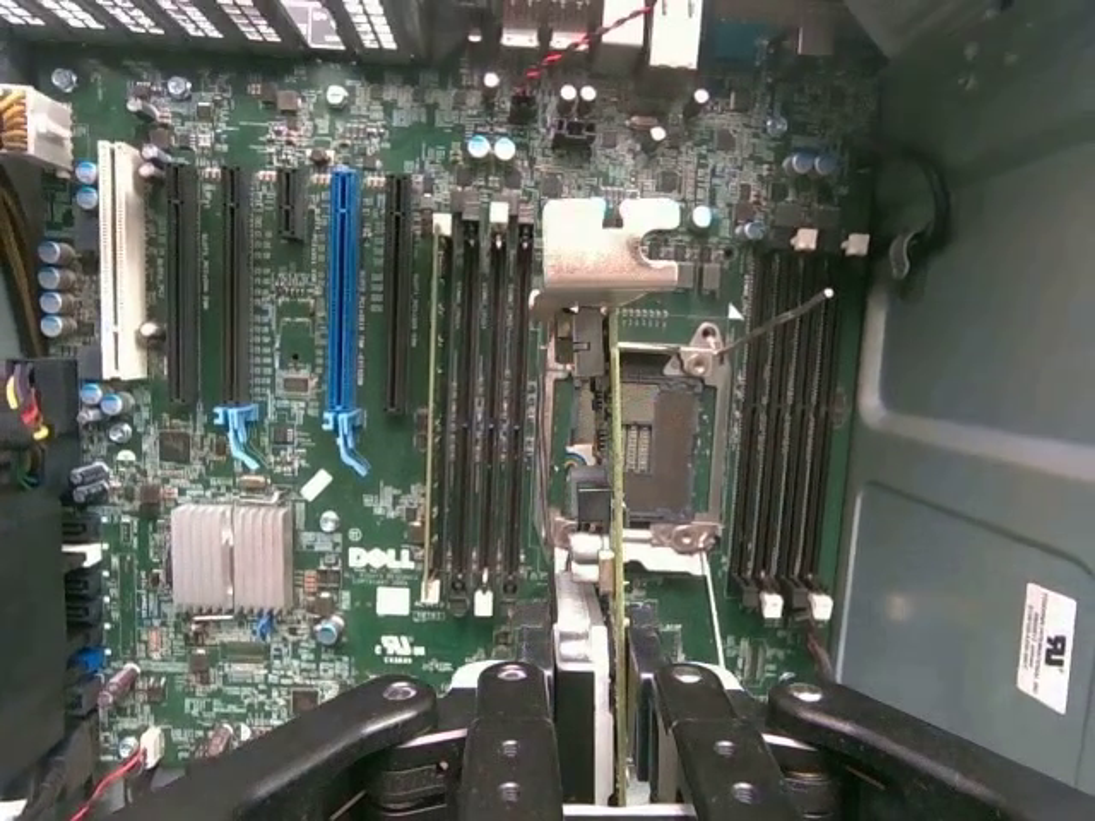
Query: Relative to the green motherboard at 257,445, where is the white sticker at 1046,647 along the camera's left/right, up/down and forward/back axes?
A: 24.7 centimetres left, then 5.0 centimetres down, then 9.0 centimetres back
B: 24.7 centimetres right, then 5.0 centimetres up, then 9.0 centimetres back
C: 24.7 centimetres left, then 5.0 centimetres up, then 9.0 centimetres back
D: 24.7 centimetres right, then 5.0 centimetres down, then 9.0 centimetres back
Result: D
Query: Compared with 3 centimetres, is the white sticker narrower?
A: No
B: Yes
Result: B
